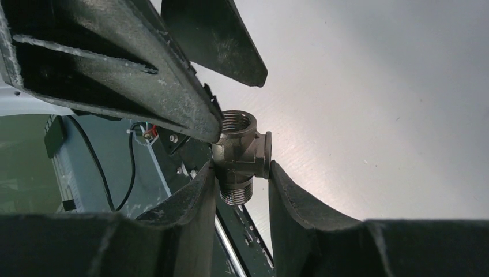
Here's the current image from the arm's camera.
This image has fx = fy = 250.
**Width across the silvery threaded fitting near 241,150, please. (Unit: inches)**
around 1.1 inches

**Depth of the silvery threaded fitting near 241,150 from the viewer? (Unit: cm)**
around 12.2 centimeters

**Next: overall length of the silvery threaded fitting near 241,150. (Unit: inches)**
around 2.0 inches

